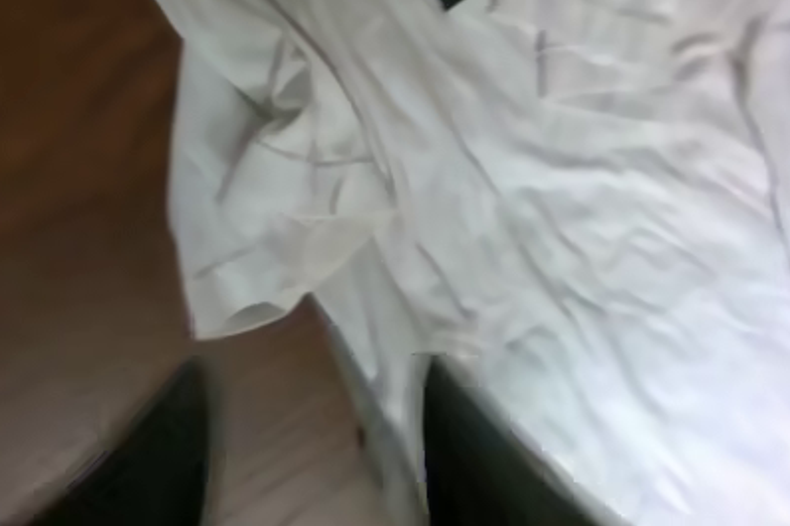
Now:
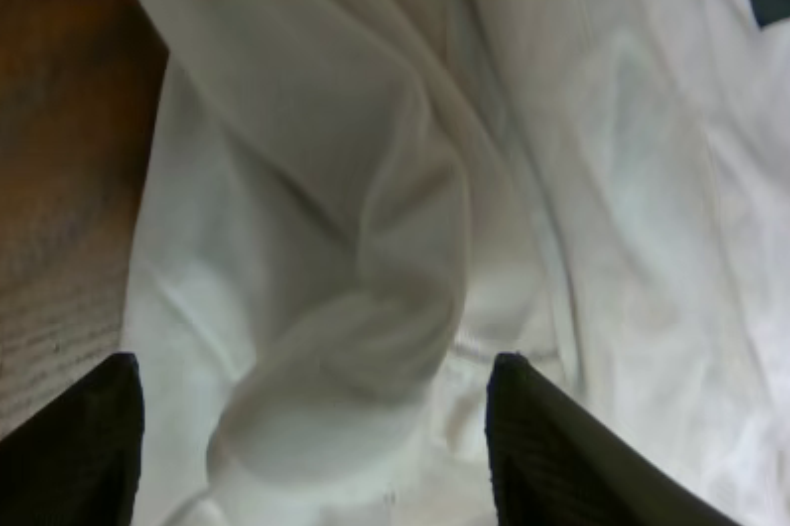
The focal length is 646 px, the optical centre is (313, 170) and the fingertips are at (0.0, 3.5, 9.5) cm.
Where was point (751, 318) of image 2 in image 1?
[469, 145]
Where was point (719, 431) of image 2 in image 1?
[470, 204]
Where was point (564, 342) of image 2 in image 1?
[377, 158]
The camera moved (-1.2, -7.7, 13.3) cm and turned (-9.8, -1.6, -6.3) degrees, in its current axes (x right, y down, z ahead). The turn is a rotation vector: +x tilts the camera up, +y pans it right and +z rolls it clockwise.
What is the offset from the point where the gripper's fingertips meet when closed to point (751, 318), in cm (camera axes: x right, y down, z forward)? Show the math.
In image 1: (469, 145)
Lens distortion: small
With the camera's turn undone = (469, 145) rotated by (9.8, 1.6, 6.3) degrees = (499, 51)
Disparity in y = 51 - 318 = -267 px
Pixels from centre = 51 - 170 = -119 px
Depth = (focal length * move down - pixels from centre * move ahead) / disparity = (646 * (-7.7) - (-119) * 13.3) / (-267) = (-4974.2 - (-1582.7)) / (-267) = -3391.5 / (-267) = 12.7 cm
Right of the camera = (x - centre x) * depth / focal length = (751 - 313) * 12.7 / 646 = 8.6 cm
Down from the camera = (y - centre y) * depth / focal length = (318 - 170) * 12.7 / 646 = 2.9 cm
From the fingertips = (right, down, depth) - fingertips = (8.6, 2.9, 12.7) - (0.0, 3.5, 9.5) = (8.6, -0.6, 3.2) cm
Is that point where the fingertips would close? no
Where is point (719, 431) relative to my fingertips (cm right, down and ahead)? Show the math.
In image 1: (470, 204)
Lens distortion: small
With the camera's turn undone = (470, 204) rotated by (9.8, 1.6, 6.3) degrees = (491, 111)
Disparity in y = 111 - 431 = -320 px
Pixels from centre = 111 - 170 = -59 px
Depth = (focal length * move down - pixels from centre * move ahead) / disparity = (646 * (-7.7) - (-59) * 13.3) / (-320) = (-4974.2 - (-784.7)) / (-320) = -4189.5 / (-320) = 13.1 cm
Right of the camera = (x - centre x) * depth / focal length = (719 - 313) * 13.1 / 646 = 8.2 cm
Down from the camera = (y - centre y) * depth / focal length = (431 - 170) * 13.1 / 646 = 5.3 cm
From the fingertips = (right, down, depth) - fingertips = (8.2, 5.3, 13.1) - (0.0, 3.5, 9.5) = (8.2, 1.8, 3.6) cm
Is that point where the fingertips would close? no
